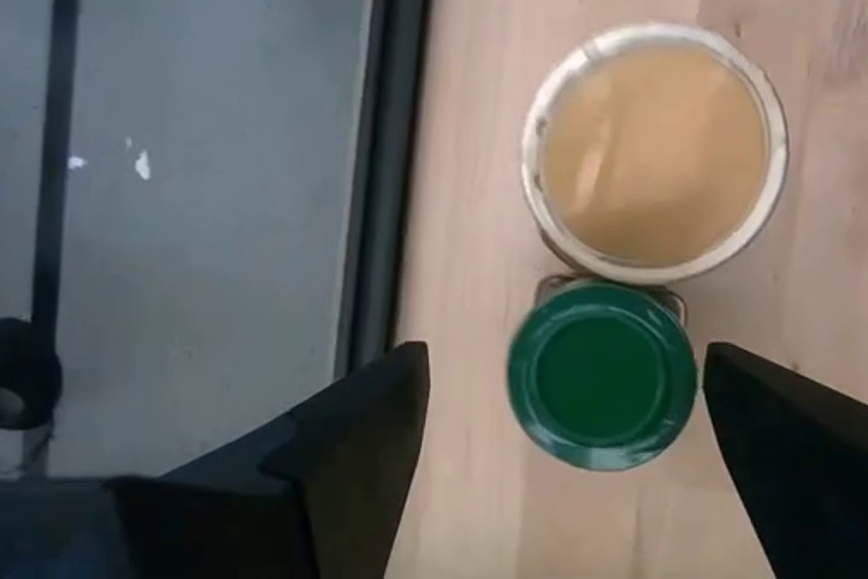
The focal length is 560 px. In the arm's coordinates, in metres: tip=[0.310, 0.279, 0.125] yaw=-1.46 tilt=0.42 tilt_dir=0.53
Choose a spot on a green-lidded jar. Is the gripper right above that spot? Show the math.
Green-lidded jar: pixel (605, 378)
Going straight down, the gripper lands at: (578, 360)
Error right in the image ≈ 0.006 m
Error up in the image ≈ -0.004 m
Image right, in the arm's axes = (cos(yaw), sin(yaw)) = (cos(-1.46), sin(-1.46)) = (0.111, -0.994)
Image up, in the arm's axes = (-sin(yaw), cos(yaw)) = (0.994, 0.111)
Move = error right × image right + error up × image up = 0.006 × (0.111, -0.994) + (-0.004) × (0.994, 0.111) = (-0.003, -0.006) m
New position = tip + move = (0.310, 0.279) + (-0.003, -0.006) = (0.307, 0.273) m
Distance to move = √((-0.003)² + (-0.006)²) = 0.007 m
Lined up (within 0.02 m)? 0.007 < 0.02, so yes
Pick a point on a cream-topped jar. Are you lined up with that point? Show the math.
Cream-topped jar: pixel (657, 154)
Going straight down, the gripper lands at: (578, 360)
Error right in the image ≈ 0.017 m
Error up in the image ≈ 0.046 m
Image right, in the arm's axes = (cos(yaw), sin(yaw)) = (cos(-1.46), sin(-1.46)) = (0.111, -0.994)
Image up, in the arm's axes = (-sin(yaw), cos(yaw)) = (0.994, 0.111)
Move = error right × image right + error up × image up = 0.017 × (0.111, -0.994) + 0.046 × (0.994, 0.111) = (0.048, -0.012) m
New position = tip + move = (0.310, 0.279) + (0.048, -0.012) = (0.358, 0.267) m
Distance to move = √(0.048² + (-0.012)²) = 0.049 m
Lined up (within 0.02 m)? 0.049 ≥ 0.02, so no
